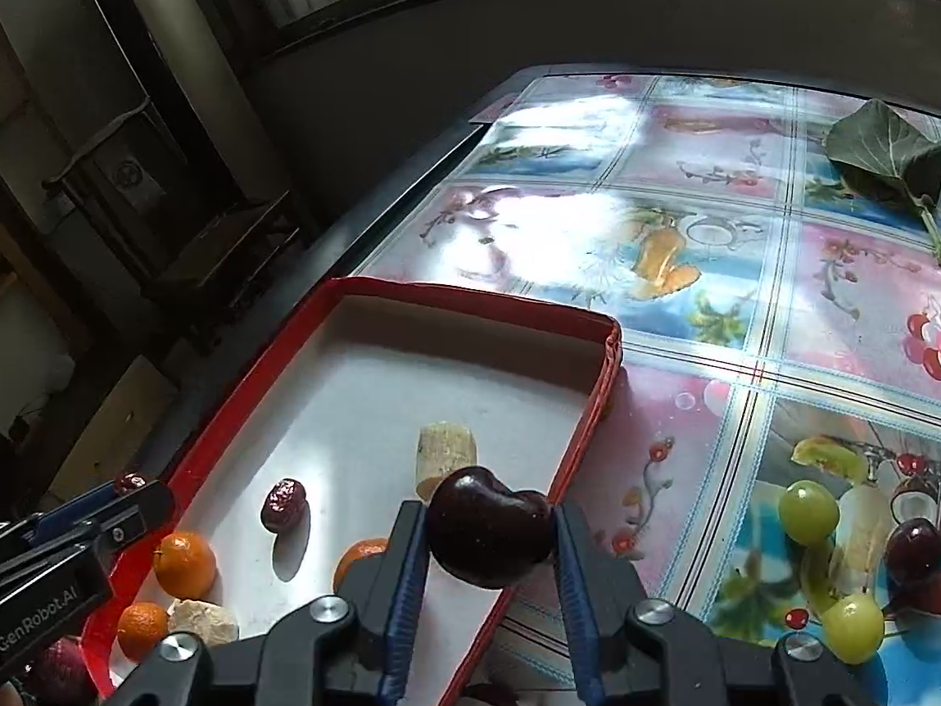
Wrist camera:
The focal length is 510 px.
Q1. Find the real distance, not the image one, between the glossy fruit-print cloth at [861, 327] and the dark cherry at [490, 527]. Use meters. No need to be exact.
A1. Approx. 0.23 m

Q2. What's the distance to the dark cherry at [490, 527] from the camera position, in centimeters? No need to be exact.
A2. Approx. 11 cm

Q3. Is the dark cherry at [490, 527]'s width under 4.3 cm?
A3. Yes

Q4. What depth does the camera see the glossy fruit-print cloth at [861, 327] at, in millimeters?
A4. Approx. 211 mm

